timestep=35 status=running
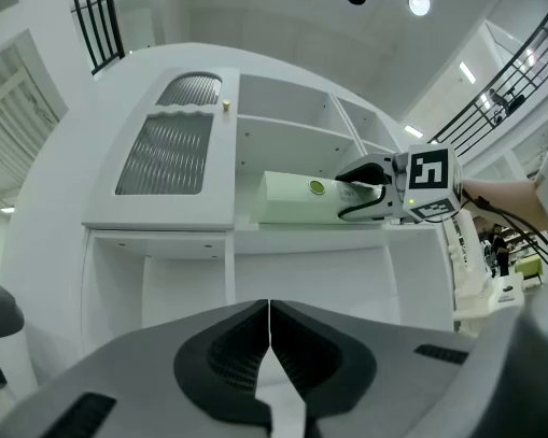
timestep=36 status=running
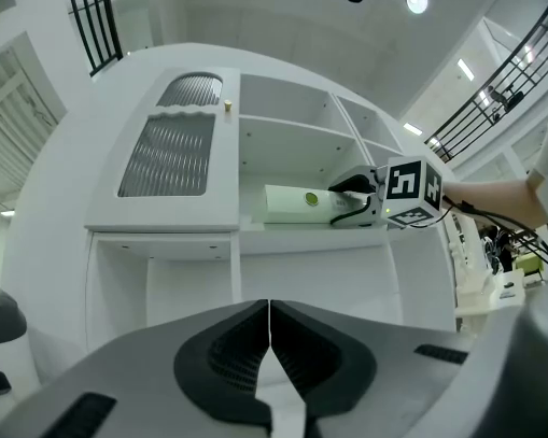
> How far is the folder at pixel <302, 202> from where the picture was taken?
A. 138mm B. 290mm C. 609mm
B. 290mm
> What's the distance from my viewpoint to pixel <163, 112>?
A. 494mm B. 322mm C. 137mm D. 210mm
B. 322mm
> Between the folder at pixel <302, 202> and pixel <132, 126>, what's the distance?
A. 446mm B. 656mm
A. 446mm
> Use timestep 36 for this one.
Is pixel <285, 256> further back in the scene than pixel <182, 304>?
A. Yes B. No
A. Yes
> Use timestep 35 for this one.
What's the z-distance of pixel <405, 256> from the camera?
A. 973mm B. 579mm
B. 579mm
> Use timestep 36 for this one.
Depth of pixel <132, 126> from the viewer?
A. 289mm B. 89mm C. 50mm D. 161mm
A. 289mm
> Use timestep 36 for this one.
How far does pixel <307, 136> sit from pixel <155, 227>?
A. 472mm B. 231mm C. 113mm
A. 472mm
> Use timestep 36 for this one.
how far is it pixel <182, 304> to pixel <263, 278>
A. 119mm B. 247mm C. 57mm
B. 247mm
